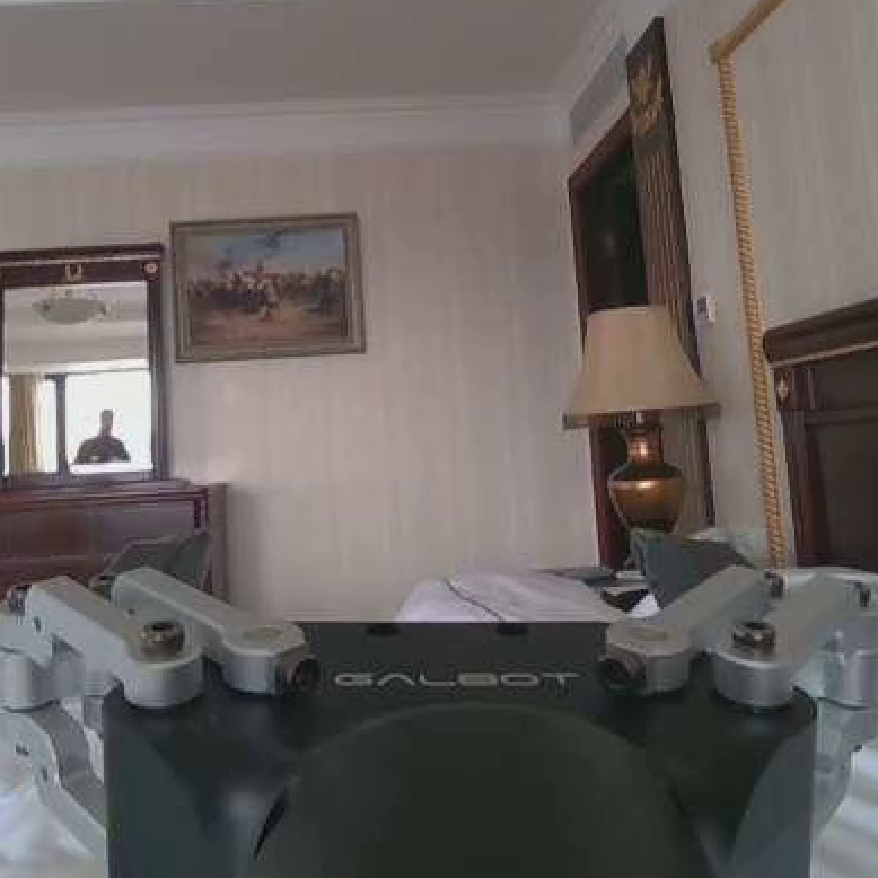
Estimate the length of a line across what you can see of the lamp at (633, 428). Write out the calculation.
Real size ~ 57.7 cm
Edges: (616, 507), (662, 307)
Apparent size = sqrt((662 - 616)**2 + (507 - 307)**2) = 205 px
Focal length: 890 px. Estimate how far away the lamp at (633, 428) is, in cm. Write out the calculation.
Distance = focal length * real size / apparent size = 890 * 57.7 / 205 = 250.5 cm
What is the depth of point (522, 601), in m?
1.479
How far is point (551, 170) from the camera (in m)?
3.936
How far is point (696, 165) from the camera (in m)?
2.583
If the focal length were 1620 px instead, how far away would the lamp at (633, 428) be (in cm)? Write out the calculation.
Distance = focal length * real size / apparent size = 1620 * 57.7 / 205 = 456.0 cm
